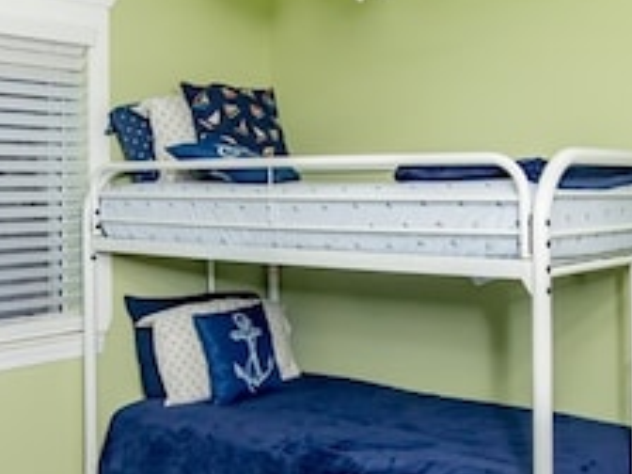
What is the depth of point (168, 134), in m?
3.656
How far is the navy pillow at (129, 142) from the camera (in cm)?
361.1
